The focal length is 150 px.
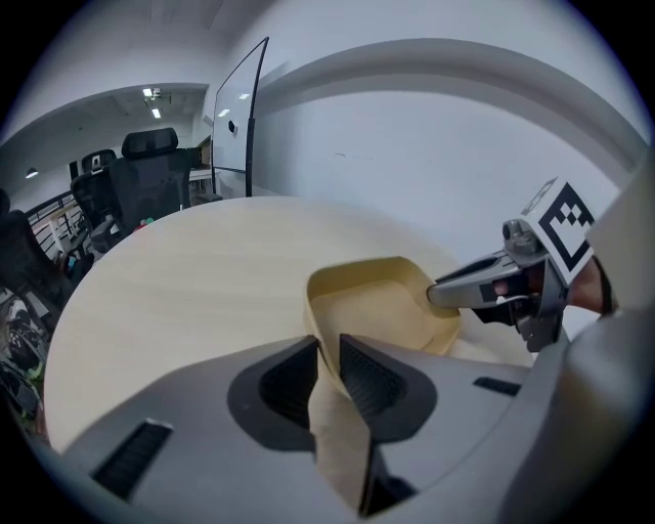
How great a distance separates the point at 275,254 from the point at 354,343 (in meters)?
0.23

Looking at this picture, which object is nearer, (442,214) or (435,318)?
(435,318)

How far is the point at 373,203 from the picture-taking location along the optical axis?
701 mm

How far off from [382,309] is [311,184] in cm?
95.1

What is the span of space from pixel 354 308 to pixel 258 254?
0.648ft

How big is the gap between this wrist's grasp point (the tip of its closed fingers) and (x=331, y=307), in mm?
44

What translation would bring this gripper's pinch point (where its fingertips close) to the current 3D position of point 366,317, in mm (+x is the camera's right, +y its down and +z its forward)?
(34, 7, 46)

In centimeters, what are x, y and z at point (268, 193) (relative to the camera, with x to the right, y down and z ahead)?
(-53.4, -62.0, 129.0)

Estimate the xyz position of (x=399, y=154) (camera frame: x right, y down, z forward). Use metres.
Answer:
(0.307, -0.458, 0.541)

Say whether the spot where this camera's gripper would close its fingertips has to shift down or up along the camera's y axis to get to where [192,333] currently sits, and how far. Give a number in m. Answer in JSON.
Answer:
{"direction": "down", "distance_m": 0.024}

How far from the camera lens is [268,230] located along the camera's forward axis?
0.35 metres

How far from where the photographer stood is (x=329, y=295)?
0.16 meters

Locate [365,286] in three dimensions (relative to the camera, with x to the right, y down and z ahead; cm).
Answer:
(4.6, 2.9, 18.0)

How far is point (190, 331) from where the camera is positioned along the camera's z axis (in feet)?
0.41

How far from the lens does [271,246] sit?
29.7 centimetres

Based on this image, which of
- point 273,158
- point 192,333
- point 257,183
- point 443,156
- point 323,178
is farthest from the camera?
point 257,183

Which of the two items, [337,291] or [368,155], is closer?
[337,291]

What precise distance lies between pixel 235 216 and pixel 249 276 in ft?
0.93

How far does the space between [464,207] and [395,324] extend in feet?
1.95

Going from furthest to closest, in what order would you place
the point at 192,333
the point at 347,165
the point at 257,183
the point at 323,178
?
the point at 257,183 > the point at 323,178 > the point at 347,165 > the point at 192,333

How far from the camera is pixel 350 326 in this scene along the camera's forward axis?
0.484ft

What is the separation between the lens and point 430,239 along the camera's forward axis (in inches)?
21.31

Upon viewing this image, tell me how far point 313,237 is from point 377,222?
31.4 centimetres

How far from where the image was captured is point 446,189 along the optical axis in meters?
0.47

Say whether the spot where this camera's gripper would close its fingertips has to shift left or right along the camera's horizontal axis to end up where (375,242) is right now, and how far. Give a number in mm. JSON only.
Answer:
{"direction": "right", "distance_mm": 121}

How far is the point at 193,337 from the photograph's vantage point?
0.12m

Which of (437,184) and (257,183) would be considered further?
(257,183)
